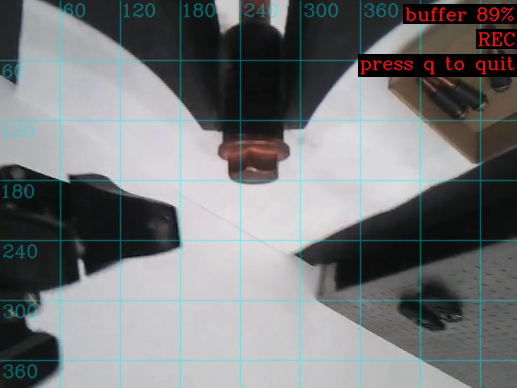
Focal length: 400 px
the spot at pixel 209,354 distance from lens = 68.7 centimeters
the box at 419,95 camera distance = 45.1 centimeters
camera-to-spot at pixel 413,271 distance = 66.7 centimeters
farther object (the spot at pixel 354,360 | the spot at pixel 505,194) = the spot at pixel 354,360
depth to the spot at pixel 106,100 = 63.6 centimeters
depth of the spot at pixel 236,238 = 80.9 centimeters
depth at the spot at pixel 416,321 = 74.9 centimeters
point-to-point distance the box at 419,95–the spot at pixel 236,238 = 46.1 centimeters
